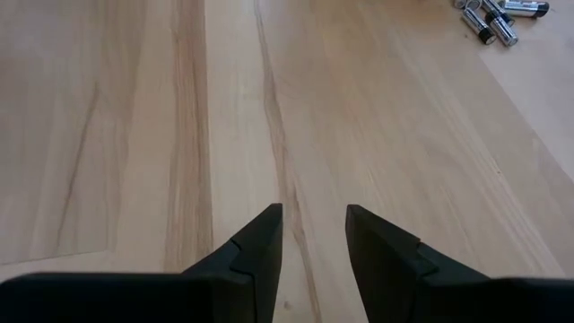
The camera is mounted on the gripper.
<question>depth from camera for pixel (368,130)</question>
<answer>Estimated at 0.187 meters.</answer>
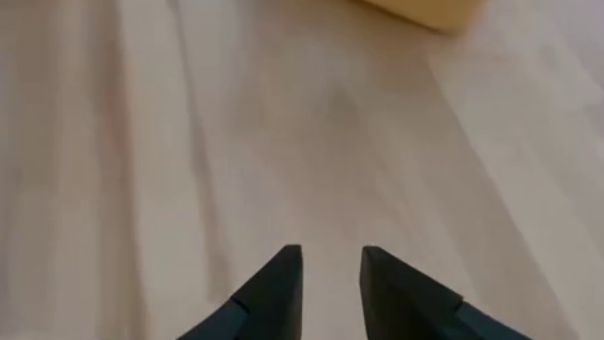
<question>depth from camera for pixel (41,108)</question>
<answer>Estimated at 0.266 meters.</answer>
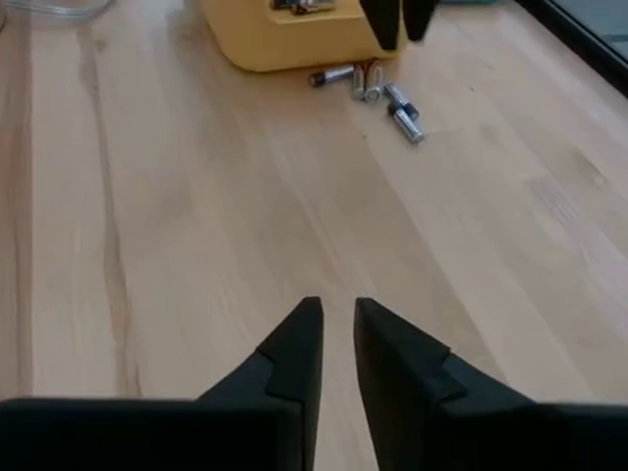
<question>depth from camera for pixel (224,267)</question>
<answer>Estimated at 0.236 meters.</answer>
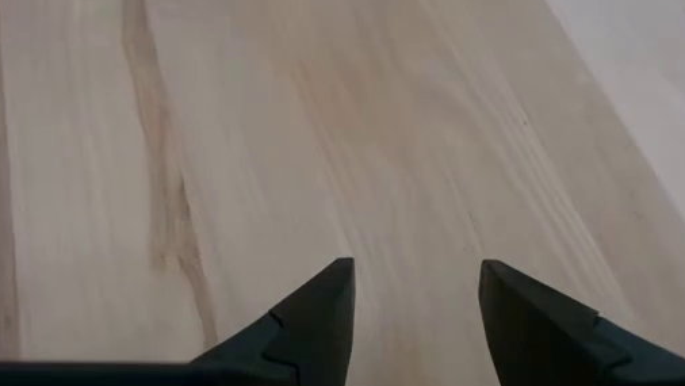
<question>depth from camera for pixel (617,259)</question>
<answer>Estimated at 0.153 meters.</answer>
